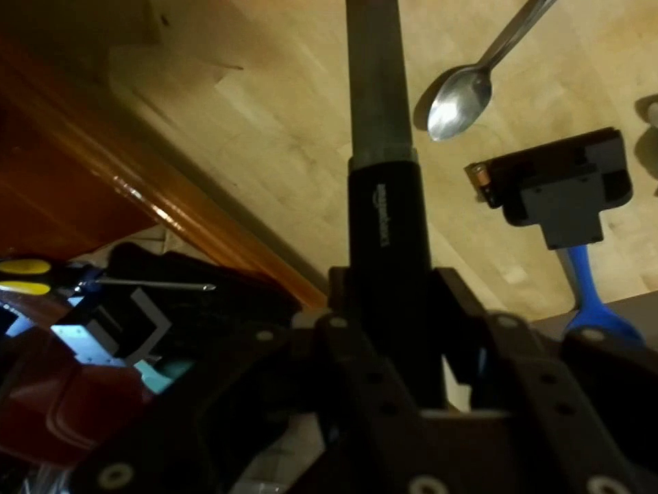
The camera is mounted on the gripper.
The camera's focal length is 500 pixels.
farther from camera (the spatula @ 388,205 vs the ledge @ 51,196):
the ledge
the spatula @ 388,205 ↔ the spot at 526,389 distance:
9 cm
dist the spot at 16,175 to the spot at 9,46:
9 cm
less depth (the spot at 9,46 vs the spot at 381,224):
the spot at 381,224
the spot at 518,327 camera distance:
13 cm
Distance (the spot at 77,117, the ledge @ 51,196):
7 cm
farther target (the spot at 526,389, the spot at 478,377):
the spot at 478,377
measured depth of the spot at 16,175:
34 cm
